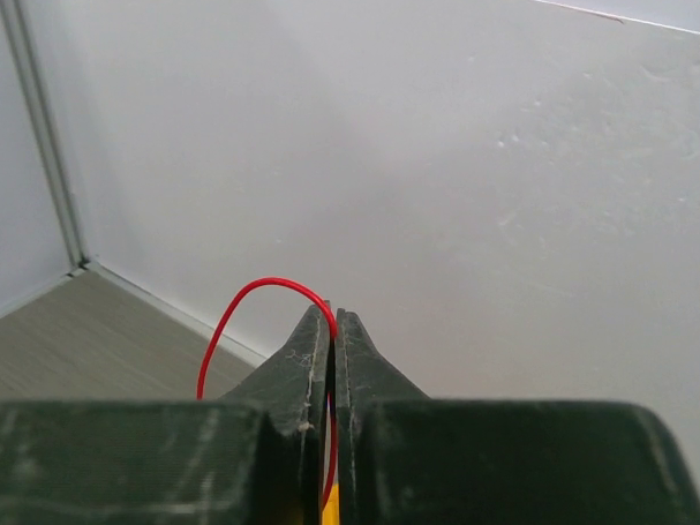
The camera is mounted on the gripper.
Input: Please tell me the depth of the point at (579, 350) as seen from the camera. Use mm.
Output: 535 mm
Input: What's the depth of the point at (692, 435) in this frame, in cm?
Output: 51.3 cm
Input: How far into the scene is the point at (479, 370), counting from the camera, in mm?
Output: 618 mm
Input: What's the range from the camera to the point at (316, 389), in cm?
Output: 8.9 cm
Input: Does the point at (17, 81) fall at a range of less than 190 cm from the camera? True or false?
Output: true
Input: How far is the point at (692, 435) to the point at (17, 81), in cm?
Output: 103.6 cm
